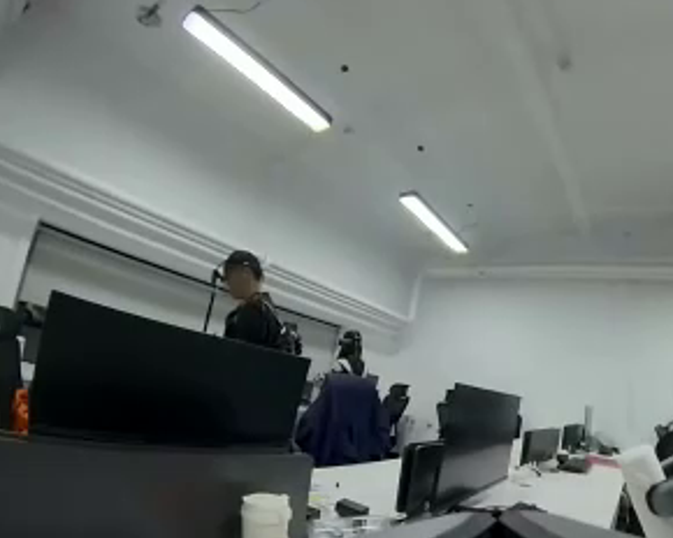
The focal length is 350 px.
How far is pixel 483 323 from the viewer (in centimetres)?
439.3

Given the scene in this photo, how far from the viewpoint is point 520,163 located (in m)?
3.222

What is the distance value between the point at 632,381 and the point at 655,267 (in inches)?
53.74

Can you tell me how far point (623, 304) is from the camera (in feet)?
10.276

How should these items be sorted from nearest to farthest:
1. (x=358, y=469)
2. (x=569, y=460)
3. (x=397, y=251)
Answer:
1. (x=358, y=469)
2. (x=569, y=460)
3. (x=397, y=251)

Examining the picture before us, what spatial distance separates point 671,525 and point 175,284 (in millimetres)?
4265

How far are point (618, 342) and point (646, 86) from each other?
2.784m

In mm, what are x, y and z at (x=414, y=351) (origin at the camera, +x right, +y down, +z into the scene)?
(1096, 1211, 5045)

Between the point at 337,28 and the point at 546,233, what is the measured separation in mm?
3442

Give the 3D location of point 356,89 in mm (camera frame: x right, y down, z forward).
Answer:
(88, -1599, 3147)

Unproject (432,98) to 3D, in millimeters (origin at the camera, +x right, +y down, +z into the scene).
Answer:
(733, -1515, 2941)

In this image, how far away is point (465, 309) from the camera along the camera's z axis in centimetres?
468.6

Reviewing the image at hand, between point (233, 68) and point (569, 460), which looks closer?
point (569, 460)

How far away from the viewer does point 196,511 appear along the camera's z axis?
0.594 meters

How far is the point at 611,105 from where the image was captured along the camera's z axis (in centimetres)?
217.9

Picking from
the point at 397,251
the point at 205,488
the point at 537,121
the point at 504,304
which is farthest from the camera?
the point at 397,251

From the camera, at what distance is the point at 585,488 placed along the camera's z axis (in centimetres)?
127.2

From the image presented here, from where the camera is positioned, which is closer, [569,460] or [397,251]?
[569,460]

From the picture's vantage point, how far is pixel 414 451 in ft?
3.337

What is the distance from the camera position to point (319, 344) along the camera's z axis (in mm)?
4944

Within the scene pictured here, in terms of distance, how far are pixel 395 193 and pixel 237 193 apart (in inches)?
71.30

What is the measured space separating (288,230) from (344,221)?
82.0 centimetres
